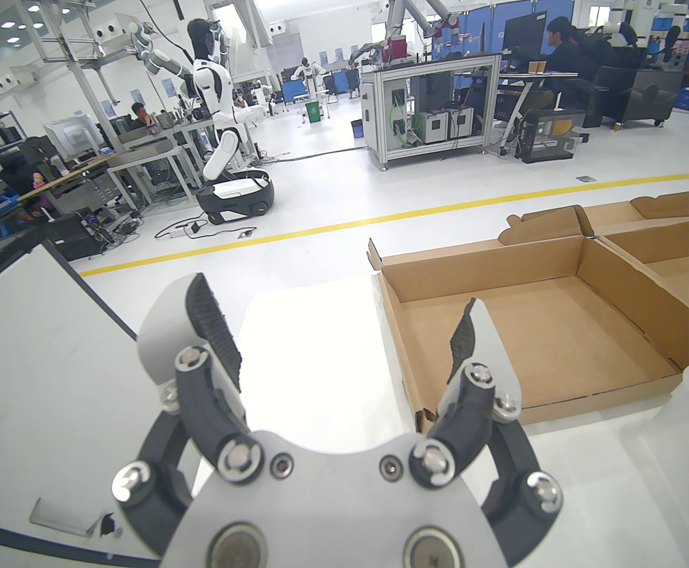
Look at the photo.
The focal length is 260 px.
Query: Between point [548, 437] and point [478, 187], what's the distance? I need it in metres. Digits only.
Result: 2.43
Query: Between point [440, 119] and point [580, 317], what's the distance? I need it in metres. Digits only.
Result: 2.96
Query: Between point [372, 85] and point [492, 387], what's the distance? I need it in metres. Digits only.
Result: 3.14
